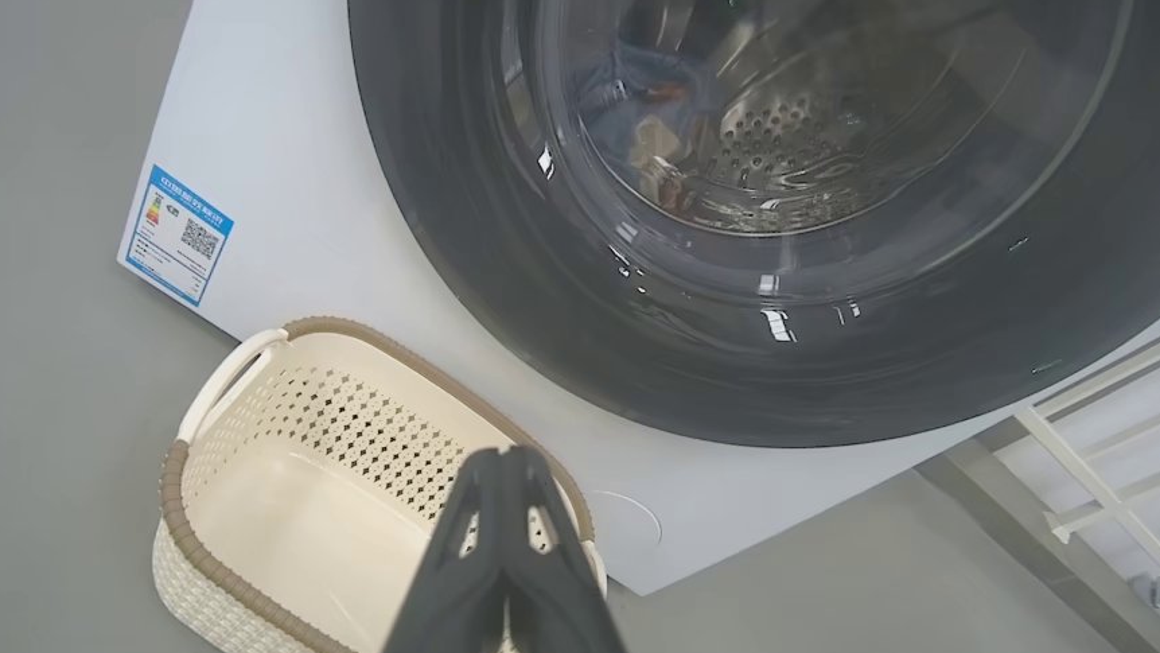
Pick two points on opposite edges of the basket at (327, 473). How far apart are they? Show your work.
Real size ≈ 22.7 cm
Edges: (215, 644), (409, 352)
Apparent size = √((409 − 215)² + (644 − 352)²) = 351 px
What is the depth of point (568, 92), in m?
0.393
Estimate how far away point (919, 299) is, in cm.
38.2
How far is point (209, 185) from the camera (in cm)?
46.5
